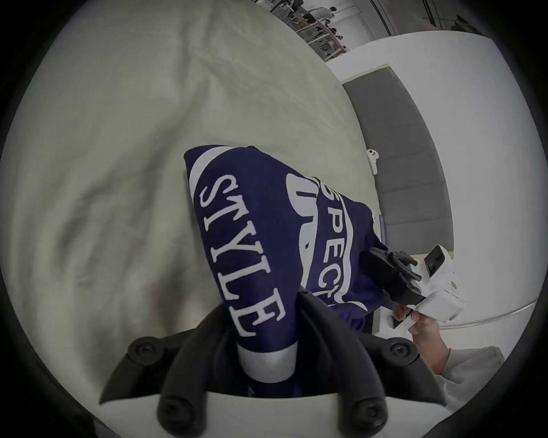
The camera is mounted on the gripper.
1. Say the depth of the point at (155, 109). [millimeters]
Looks like 78 millimeters.
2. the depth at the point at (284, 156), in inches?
The depth is 7.1 inches.
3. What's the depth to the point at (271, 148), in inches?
6.5 inches.
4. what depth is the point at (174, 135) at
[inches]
3.6 inches from the camera.
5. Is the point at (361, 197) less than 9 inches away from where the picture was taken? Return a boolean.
False
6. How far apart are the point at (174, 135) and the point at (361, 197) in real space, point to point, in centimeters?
It's about 46.5 centimeters.
